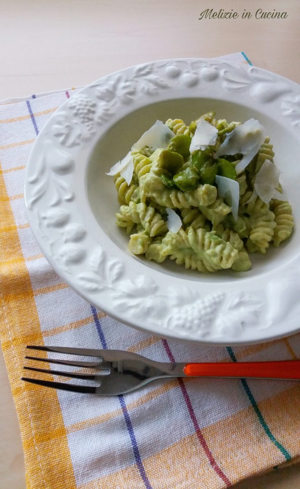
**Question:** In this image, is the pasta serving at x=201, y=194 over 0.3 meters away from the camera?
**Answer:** yes

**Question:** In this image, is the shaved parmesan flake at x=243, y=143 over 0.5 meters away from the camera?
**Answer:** no

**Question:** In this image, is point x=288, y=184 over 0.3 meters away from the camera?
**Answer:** yes

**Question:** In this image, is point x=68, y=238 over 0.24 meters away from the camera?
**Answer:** yes

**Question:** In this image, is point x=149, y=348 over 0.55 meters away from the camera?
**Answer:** no

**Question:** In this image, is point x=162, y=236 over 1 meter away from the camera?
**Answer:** no

